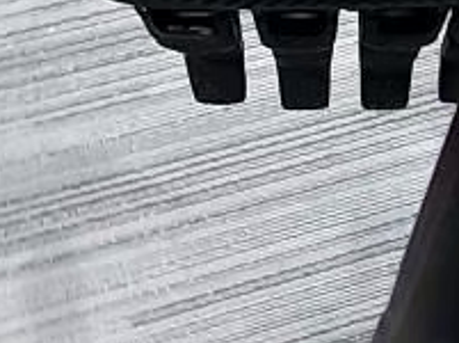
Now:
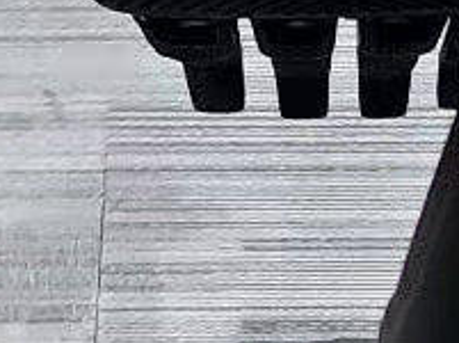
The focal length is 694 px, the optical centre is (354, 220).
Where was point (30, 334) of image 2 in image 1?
out of view
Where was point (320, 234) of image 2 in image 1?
[208, 289]
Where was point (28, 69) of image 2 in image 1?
out of view
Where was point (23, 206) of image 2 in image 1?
out of view
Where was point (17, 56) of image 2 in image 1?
out of view
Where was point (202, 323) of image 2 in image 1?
out of view
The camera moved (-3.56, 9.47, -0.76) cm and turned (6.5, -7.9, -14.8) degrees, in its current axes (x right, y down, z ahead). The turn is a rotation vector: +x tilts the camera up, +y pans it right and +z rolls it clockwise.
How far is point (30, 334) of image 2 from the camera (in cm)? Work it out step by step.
Same point in image 1: out of view, so can't triangulate
Estimated depth ≈ 61.9 cm
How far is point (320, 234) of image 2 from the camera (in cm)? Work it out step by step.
Same point in image 1: (208, 289)
Lens distortion: small
With the camera's turn undone = (208, 289) rotated by (-6.5, 7.9, 14.8) degrees = (281, 339)
Parallax in y = 339 - 234 = 105 px
Pixels from centre = 339 - 220 = 119 px
Depth = (focal length * move down - pixels from centre * move ahead) / parallax = (694 * 9.47 - 119 * (-0.76)) / 105 = (6572.18 - (-90.44)) / 105 = 6662.62 / 105 = 63.5 cm
